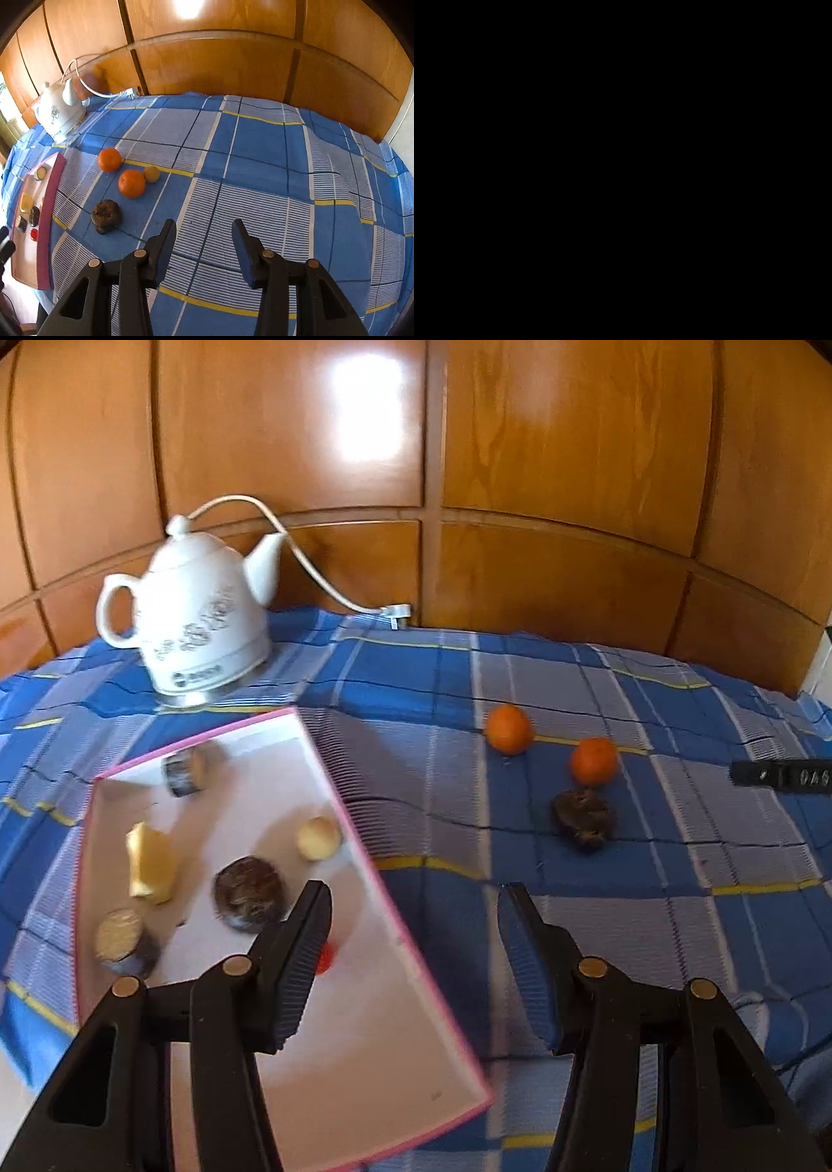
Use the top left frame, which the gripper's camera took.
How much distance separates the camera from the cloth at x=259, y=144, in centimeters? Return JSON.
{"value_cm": 24.2}

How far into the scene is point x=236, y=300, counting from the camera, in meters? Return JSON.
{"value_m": 0.131}

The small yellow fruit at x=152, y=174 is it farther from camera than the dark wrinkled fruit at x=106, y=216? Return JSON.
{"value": true}

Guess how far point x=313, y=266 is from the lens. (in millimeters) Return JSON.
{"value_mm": 60}

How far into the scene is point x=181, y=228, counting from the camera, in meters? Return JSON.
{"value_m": 0.184}

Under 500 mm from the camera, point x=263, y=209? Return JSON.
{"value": true}

